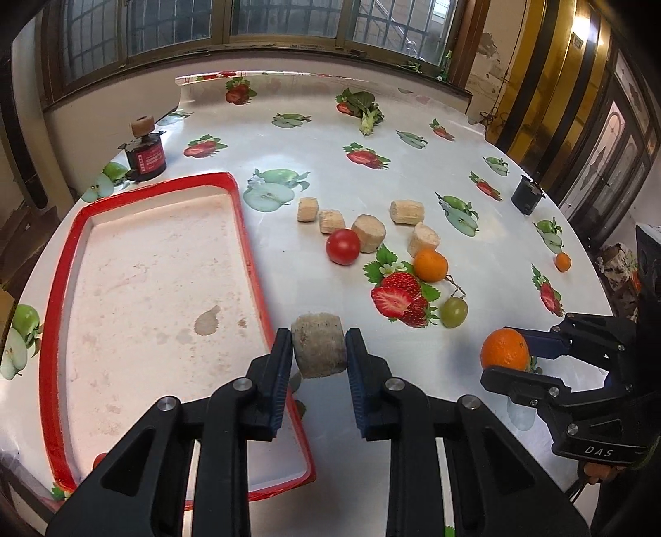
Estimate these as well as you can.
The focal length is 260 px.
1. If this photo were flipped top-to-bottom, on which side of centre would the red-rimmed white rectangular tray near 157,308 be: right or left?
Left
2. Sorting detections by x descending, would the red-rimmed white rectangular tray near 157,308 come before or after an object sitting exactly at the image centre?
After
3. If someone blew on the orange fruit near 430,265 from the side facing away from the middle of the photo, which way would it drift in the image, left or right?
Left
